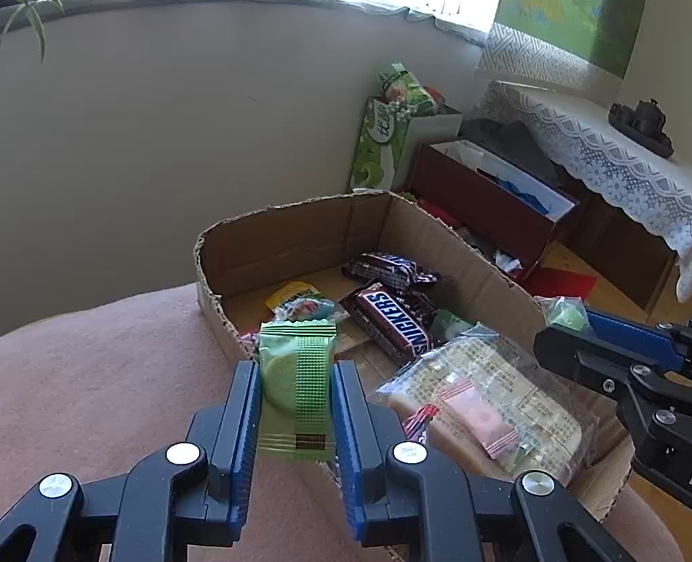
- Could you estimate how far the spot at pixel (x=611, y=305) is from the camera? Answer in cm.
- 86.5 centimeters.
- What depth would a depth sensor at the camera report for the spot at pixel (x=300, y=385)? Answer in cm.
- 12.2 centimeters.
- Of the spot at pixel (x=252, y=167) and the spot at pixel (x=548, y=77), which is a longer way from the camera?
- The spot at pixel (x=548, y=77).
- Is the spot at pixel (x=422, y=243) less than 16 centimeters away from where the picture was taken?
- No.
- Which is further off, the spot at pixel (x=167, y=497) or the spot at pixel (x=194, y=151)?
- The spot at pixel (x=194, y=151).
